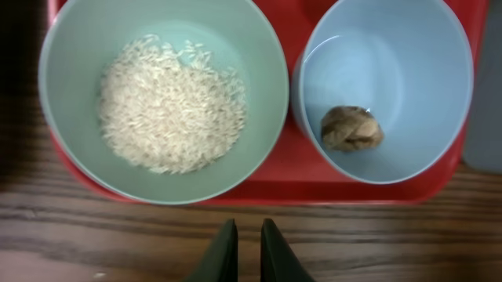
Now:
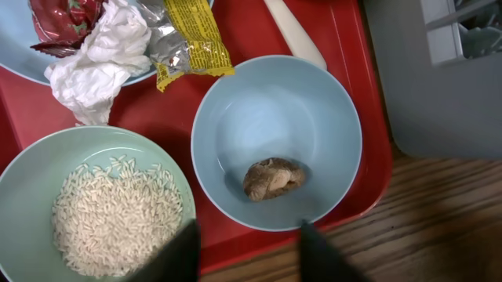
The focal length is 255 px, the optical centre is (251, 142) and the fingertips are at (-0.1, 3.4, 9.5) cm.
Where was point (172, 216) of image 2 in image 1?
[231, 130]
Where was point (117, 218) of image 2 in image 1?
[176, 106]
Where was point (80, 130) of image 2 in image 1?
out of view
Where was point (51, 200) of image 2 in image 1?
[104, 60]
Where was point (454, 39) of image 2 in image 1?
out of view
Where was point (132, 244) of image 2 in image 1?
[183, 141]
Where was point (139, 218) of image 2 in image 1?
[199, 116]
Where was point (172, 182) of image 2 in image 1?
[241, 94]
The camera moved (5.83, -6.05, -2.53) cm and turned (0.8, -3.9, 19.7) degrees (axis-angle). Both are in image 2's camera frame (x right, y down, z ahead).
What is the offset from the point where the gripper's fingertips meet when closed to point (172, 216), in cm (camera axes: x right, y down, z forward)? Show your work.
In image 1: (231, 130)
Lens distortion: small
Corrected for the turn = (231, 130) rotated by (-0.8, 3.9, -19.7) degrees = (246, 138)
Parallax in y = 138 − 216 = -78 px
Pixels from centre = 138 − 142 = -4 px
Depth = (focal length × move down − pixels from centre × move ahead) ÷ parallax = (255 × (-6.05) − (-4) × (-2.53)) ÷ (-78) = (-1542.75 − 10.12) ÷ (-78) = -1552.87 ÷ (-78) = 19.9 cm
Right of the camera = (x − centre x) × depth ÷ focal length = (172 − 251) × 19.9 ÷ 255 = -6.2 cm
Down from the camera = (y − centre y) × depth ÷ focal length = (216 − 142) × 19.9 ÷ 255 = 5.8 cm
Offset = (right, down, depth) − fingertips = (-6.2, 5.8, 19.9) − (-0.1, 3.4, 9.5) = (-6.1, 2.4, 10.4) cm
If I closed now, would that point be between the fingertips? no
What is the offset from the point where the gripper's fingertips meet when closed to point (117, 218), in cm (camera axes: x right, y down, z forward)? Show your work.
In image 1: (176, 106)
Lens distortion: small
Corrected for the turn = (176, 106) rotated by (-0.8, 3.9, -19.7) degrees = (187, 134)
Parallax in y = 134 − 218 = -84 px
Pixels from centre = 134 − 142 = -8 px
Depth = (focal length × move down − pixels from centre × move ahead) ÷ parallax = (255 × (-6.05) − (-8) × (-2.53)) ÷ (-84) = (-1542.75 − 20.24) ÷ (-84) = -1562.99 ÷ (-84) = 18.6 cm
Right of the camera = (x − centre x) × depth ÷ focal length = (117 − 251) × 18.6 ÷ 255 = -9.8 cm
Down from the camera = (y − centre y) × depth ÷ focal length = (218 − 142) × 18.6 ÷ 255 = 5.5 cm
Offset = (right, down, depth) − fingertips = (-9.8, 5.5, 18.6) − (-0.1, 3.4, 9.5) = (-9.7, 2.1, 9.1) cm
If I closed now, would that point be between the fingertips? no
